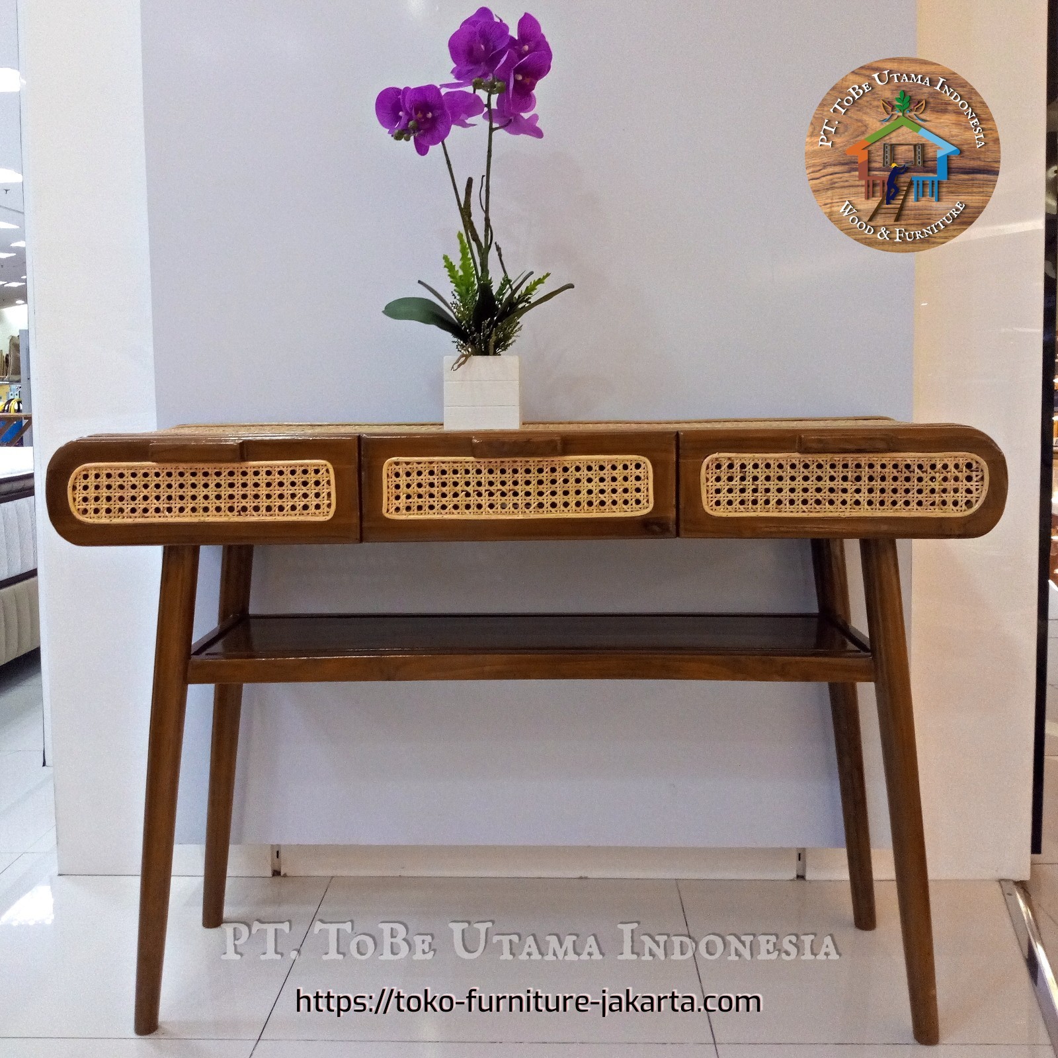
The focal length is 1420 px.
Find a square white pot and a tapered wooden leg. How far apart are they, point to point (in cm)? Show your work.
Square white pot: at (483, 394), depth ≈ 189.8 cm
Tapered wooden leg: at (902, 777), depth ≈ 180.4 cm
Difference in the image plane ≈ 73.2 cm
Depth difference = 189.8 - 180.4 = 9.4 cm
Total distance = √(difference in the image plane² + depth difference²) = √(73.2² + 9.4²) = 73.8 cm
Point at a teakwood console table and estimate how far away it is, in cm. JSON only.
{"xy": [529, 508], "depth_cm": 174.5}
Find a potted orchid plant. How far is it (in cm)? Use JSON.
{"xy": [479, 252], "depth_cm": 194.8}
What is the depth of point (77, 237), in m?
2.199
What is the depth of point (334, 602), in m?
2.175
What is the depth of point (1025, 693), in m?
2.196
